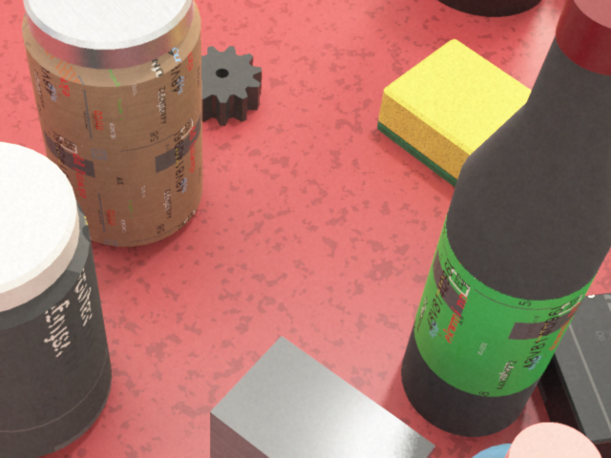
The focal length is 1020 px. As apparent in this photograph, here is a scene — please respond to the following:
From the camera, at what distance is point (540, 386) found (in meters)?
0.479

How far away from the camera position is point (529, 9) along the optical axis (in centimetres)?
64.1

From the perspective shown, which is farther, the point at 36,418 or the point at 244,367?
the point at 244,367

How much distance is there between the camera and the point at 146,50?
41.1 centimetres

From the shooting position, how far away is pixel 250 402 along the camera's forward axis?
0.394 m

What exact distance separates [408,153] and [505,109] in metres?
0.057

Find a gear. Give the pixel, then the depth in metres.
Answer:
(229, 85), 0.559 metres

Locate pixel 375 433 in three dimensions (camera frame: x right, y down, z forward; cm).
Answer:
(2.7, 7.8, 39.1)

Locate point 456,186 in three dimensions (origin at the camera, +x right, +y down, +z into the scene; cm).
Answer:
(5.5, -1.5, 37.5)

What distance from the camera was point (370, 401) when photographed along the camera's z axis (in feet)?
1.308

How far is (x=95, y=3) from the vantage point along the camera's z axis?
1.365 ft

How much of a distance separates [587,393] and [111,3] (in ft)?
0.861

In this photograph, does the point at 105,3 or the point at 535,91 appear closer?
the point at 535,91

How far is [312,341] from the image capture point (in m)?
0.489

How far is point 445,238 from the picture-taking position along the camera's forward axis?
15.35 inches

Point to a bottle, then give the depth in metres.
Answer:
(530, 223), 0.348 metres

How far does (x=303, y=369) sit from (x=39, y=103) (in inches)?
6.57

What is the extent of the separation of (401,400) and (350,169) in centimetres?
13.9

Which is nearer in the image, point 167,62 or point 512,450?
point 512,450
